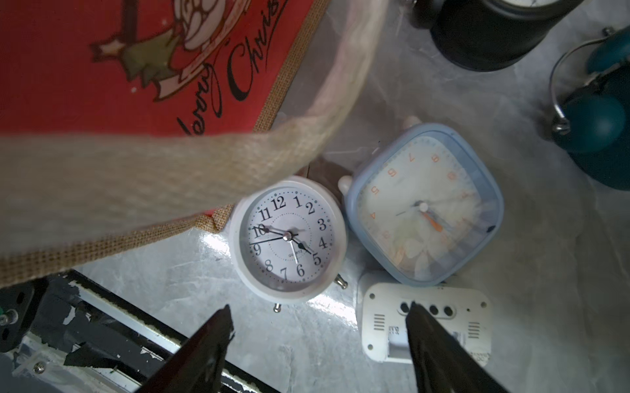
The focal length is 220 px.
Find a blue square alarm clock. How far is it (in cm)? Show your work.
Location: (423, 198)
Edge pixels: (366, 248), (482, 163)
Size in the image = √((482 − 366)² + (248 − 163)²) = 144 px
True size ≈ 9.1 cm
Depth = focal length × true size / size in the image = 220 × 9.1 / 144 = 13.9 cm
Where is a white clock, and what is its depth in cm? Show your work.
Location: (287, 238)
Edge pixels: (233, 262), (344, 223)
Size in the image = √((344 − 233)² + (262 − 223)²) = 118 px
True size ≈ 8.0 cm
Depth = focal length × true size / size in the image = 220 × 8.0 / 118 = 14.9 cm
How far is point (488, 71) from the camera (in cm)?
18.1
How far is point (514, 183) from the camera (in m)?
0.182
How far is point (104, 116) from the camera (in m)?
0.098
